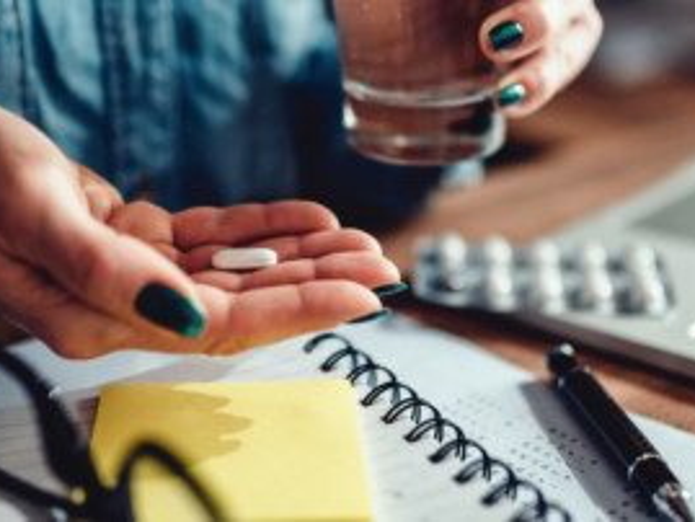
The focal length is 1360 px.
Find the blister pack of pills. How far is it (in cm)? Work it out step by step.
Position in the image: (541, 277)
Edges: (417, 270), (670, 285)
Apparent span = sqrt((670 - 417)**2 + (285 - 270)**2) = 253 px
True span ~ 9.3 cm
Distance = focal length * true span / apparent span = 1360 * 9.3 / 253 = 50.0 cm
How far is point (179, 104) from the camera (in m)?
0.574
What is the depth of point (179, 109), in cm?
57.4
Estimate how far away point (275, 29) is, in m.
0.581
